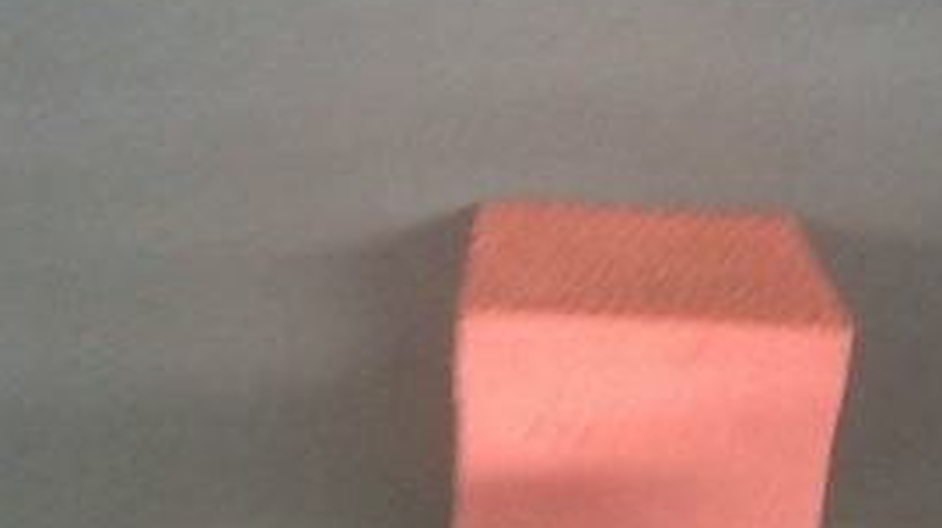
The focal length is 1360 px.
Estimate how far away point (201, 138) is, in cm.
25.3
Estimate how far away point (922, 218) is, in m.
0.256
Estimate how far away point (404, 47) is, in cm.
24.8
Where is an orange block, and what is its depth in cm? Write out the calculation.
Pixel: (649, 372)
Endpoints: (462, 430), (829, 450)
Apparent span = sqrt((829 - 462)^2 + (450 - 430)^2) = 368 px
True span: about 5.6 cm
Depth = focal length * true span / apparent span = 1360 * 5.6 / 368 = 20.7 cm
